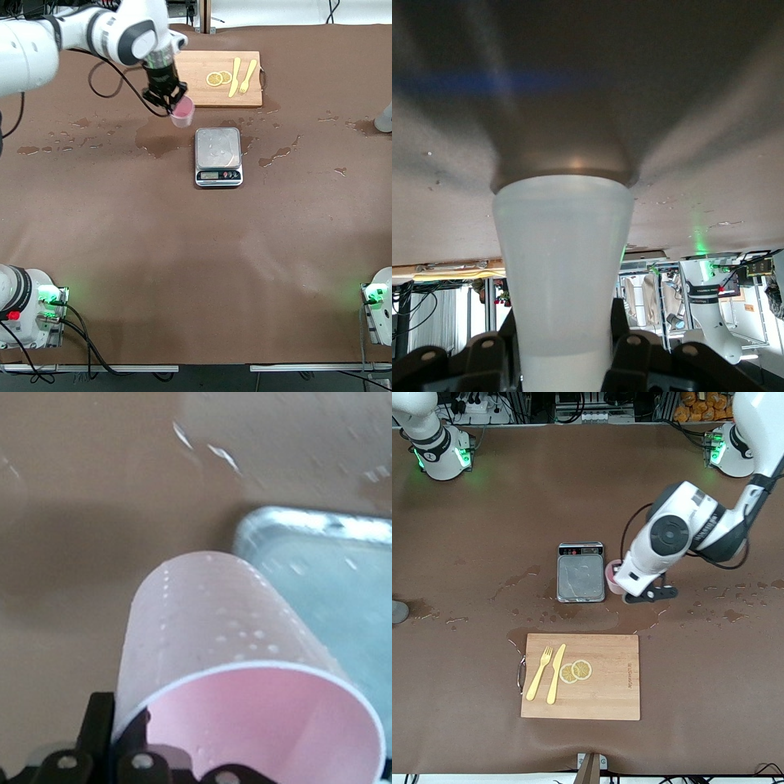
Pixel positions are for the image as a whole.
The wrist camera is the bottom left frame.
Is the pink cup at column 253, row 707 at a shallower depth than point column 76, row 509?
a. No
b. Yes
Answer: b
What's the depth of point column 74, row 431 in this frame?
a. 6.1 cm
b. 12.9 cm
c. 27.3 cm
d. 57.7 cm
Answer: c
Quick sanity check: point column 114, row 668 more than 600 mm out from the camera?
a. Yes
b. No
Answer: b
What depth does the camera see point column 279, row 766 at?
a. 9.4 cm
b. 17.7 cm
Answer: b
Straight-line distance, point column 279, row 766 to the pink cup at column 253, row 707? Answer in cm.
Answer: 2.3 cm
